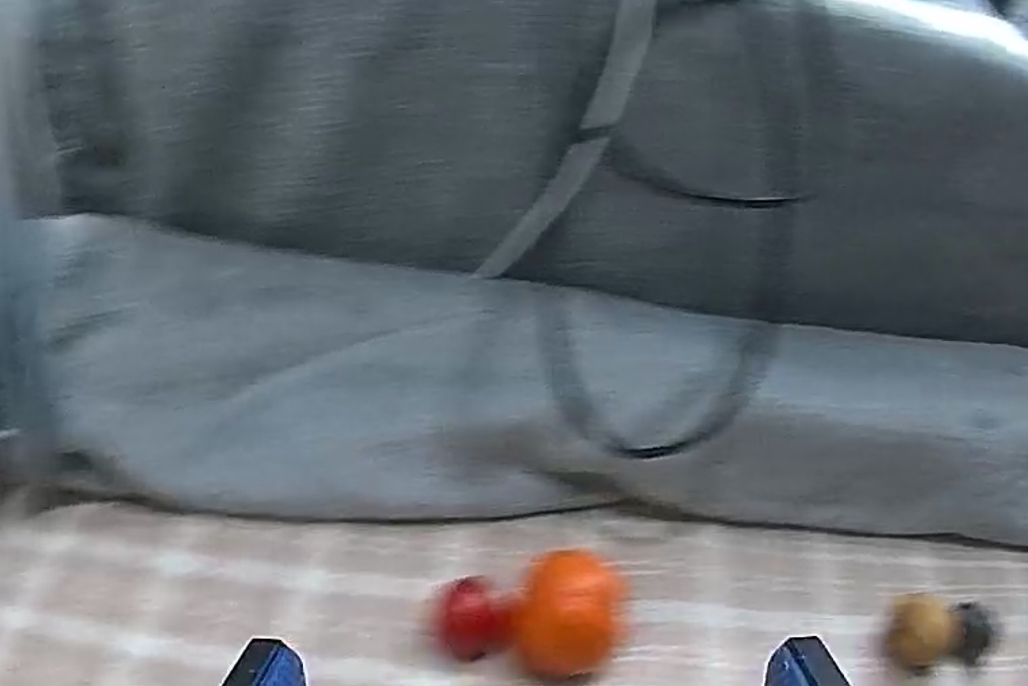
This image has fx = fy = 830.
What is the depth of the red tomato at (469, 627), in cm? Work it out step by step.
True span ≈ 2.9 cm
Endpoints: (464, 662), (477, 577)
Apparent span = √((477 − 464)² + (662 − 577)²) = 86 px
Depth = focal length × true span / apparent span = 830 × 2.9 / 86 = 28.0 cm
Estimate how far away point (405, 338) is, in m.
0.306
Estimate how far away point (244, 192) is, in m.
0.301
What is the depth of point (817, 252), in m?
0.315
